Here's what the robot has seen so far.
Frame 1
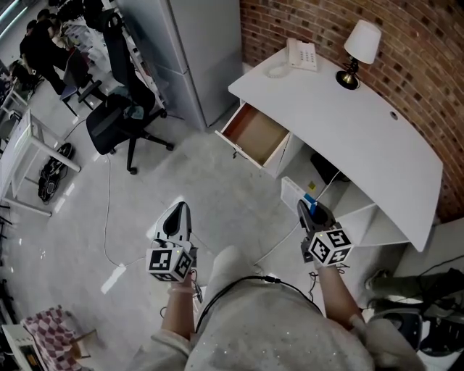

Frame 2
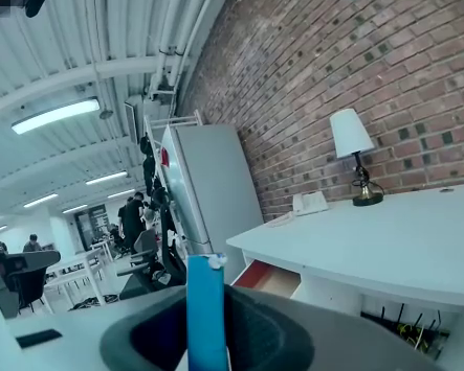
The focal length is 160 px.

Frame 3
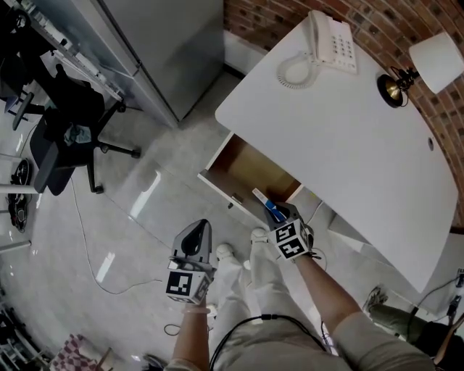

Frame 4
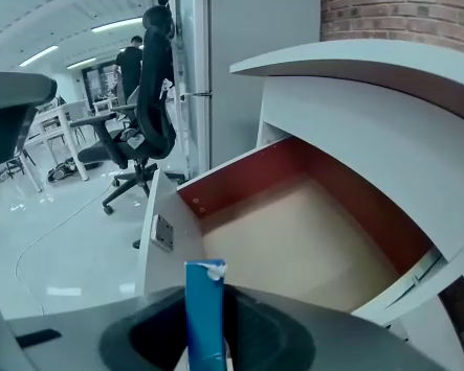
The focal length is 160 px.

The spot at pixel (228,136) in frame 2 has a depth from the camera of 48.7 in.
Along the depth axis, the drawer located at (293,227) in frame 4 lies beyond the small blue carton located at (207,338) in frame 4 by 8.2 in.
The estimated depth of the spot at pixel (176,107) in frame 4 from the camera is 38.9 in.
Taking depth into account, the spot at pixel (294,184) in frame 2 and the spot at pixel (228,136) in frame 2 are 23.9 in apart.
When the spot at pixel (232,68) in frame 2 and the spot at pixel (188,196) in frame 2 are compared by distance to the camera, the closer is the spot at pixel (188,196) in frame 2.
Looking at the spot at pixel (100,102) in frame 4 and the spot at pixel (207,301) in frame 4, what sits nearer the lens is the spot at pixel (207,301) in frame 4.
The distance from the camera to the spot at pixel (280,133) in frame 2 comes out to 40.5 in.
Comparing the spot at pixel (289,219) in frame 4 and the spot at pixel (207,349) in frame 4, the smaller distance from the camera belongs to the spot at pixel (207,349) in frame 4.
